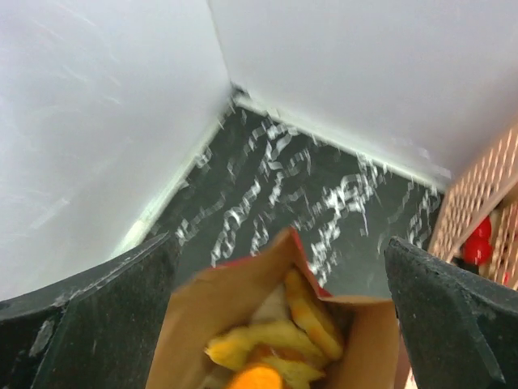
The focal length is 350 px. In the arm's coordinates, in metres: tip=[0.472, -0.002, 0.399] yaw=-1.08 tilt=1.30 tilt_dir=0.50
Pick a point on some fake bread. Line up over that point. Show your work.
Fake bread: at (312, 316)
Spot straight below the gripper: (290, 320)
Error right in the picture ≈ 0.028 m
Error up in the picture ≈ 0.003 m
Picture right, in the arm's axes = (cos(yaw), sin(yaw)) = (cos(-1.08), sin(-1.08)) = (0.471, -0.882)
Picture up, in the arm's axes = (-sin(yaw), cos(yaw)) = (0.882, 0.471)
Move = error right · picture right + error up · picture up = 0.028 · (0.471, -0.882) + 0.003 · (0.882, 0.471) = (0.016, -0.023) m
Goal = tip + move = (0.472, -0.002) + (0.016, -0.023) = (0.488, -0.025) m
Length of the move = √(0.016² + (-0.023)²) = 0.028 m
Lined up to begin with (within 0.02 m)? 0.028 ≥ 0.02, so no
